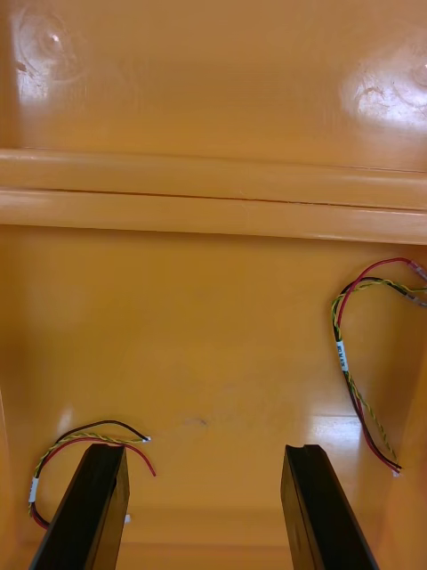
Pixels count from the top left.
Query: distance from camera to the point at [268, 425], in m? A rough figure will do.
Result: The depth is 0.26 metres.
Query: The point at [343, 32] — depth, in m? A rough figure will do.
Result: Estimated at 0.19 metres.
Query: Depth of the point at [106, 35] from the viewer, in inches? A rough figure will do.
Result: Roughly 7 inches from the viewpoint.
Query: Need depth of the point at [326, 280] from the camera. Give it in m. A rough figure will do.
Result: Somewhere near 0.23 metres.
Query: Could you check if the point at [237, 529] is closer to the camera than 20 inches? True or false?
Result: True.
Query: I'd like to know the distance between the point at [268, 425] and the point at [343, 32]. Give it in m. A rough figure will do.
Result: Straight line: 0.25 metres.
